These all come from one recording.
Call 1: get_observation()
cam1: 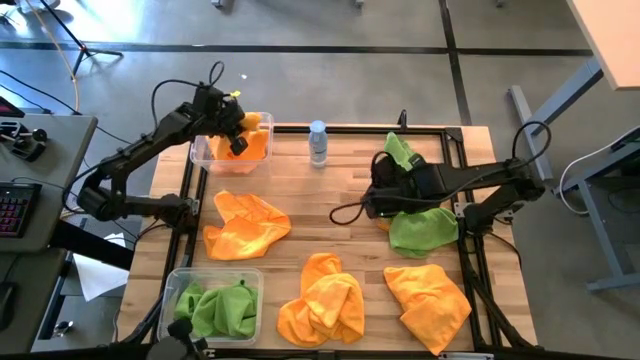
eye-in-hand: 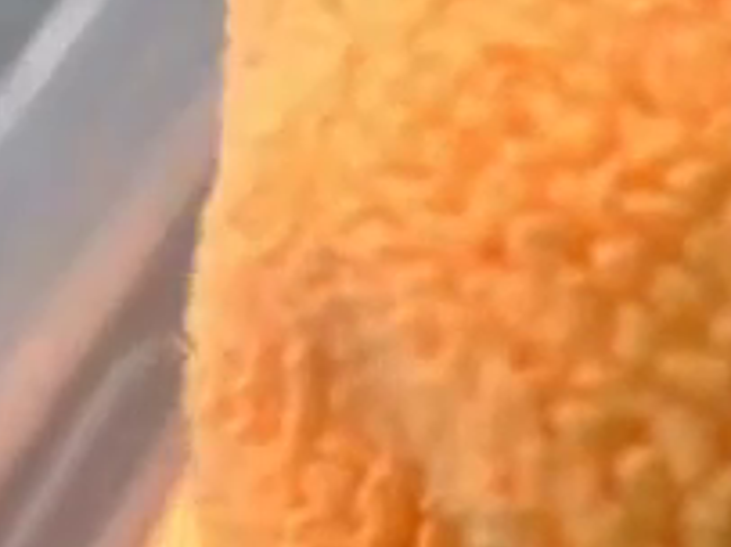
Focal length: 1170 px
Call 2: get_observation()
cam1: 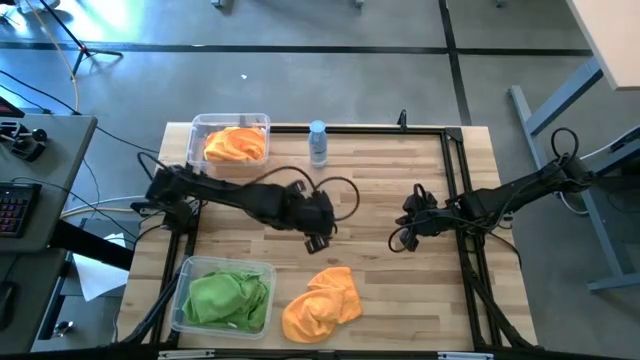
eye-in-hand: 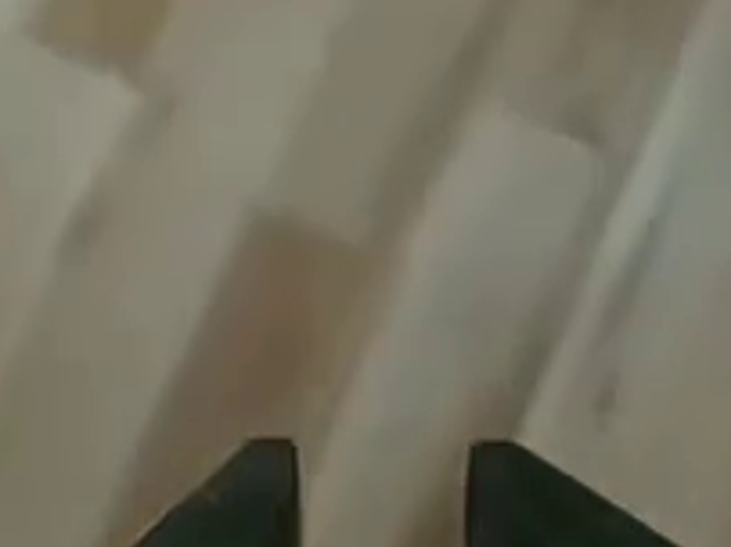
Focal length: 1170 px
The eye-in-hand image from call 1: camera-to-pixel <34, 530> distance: 0.273 metres
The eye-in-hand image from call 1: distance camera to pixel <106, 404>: 0.282 metres
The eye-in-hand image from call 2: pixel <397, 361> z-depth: 0.304 metres
